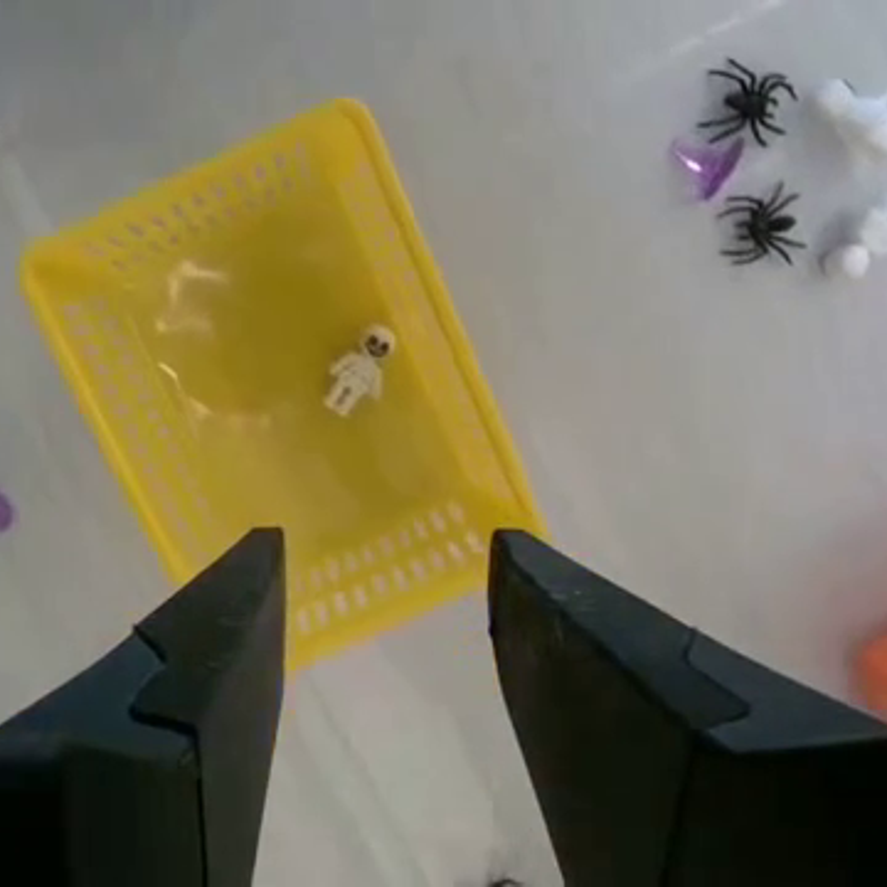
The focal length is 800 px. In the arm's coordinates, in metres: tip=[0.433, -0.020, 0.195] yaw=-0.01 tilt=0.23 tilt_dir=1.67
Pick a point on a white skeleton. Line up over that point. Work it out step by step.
White skeleton: pixel (360, 373)
Spot straight below the gripper: (373, 422)
Gap right in the picture: about -0.005 m
Gap up in the picture: about 0.019 m
Picture right, in the arm's axes = (cos(yaw), sin(yaw)) = (cos(-0.01), sin(-0.01)) = (1.000, -0.010)
Picture up, in the arm's axes = (-sin(yaw), cos(yaw)) = (0.010, 1.000)
Move = gap right * picture right + gap up * picture up = -0.005 * (1.000, -0.010) + 0.019 * (0.010, 1.000) = (-0.005, 0.019) m
Target = tip + move = (0.433, -0.020) + (-0.005, 0.019) = (0.428, -0.001) m
Length of the move = sqrt((-0.005)^2 + 0.019^2) = 0.01965 m
Already lined up (within 0.02 m)? 0.01965 < 0.02, so yes
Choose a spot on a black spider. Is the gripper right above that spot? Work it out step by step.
Black spider: pixel (755, 102)
Spot straight below the gripper: (373, 422)
Gap right in the picture: about 0.136 m
Gap up in the picture: about 0.116 m
Picture right, in the arm's axes = (cos(yaw), sin(yaw)) = (cos(-0.01), sin(-0.01)) = (1.000, -0.010)
Picture up, in the arm's axes = (-sin(yaw), cos(yaw)) = (0.010, 1.000)
Move = gap right * picture right + gap up * picture up = 0.136 * (1.000, -0.010) + 0.116 * (0.010, 1.000) = (0.137, 0.115) m
Target = tip + move = (0.433, -0.020) + (0.137, 0.115) = (0.570, 0.095) m
Length of the move = sqrt(0.137^2 + 0.115^2) = 0.179 m
Lined up (within 0.02 m)? 0.179 >= 0.02, so no
